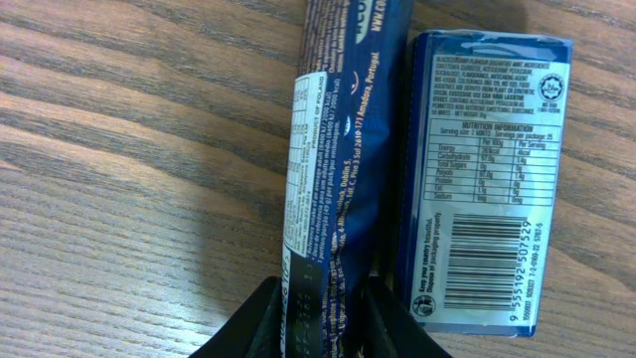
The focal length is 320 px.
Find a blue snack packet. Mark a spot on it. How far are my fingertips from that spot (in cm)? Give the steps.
Where the fingertips would meet: at (317, 293), depth: about 9.5 cm
Blue snack packet: at (354, 39), depth: about 7.1 cm
Forward = object depth - fingertip depth = 7.1 - 9.5 = -2.4 cm
Right of the fingertips: about 0.8 cm
Down from the fingertips: about -6.4 cm
Straight-line distance = sqrt(forward^2 + right^2 + down^2) = sqrt((-2.4)^2 + 0.8^2 + (-6.4)^2) = 6.9 cm
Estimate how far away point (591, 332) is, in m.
0.112
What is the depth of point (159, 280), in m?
0.105
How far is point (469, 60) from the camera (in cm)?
7.7
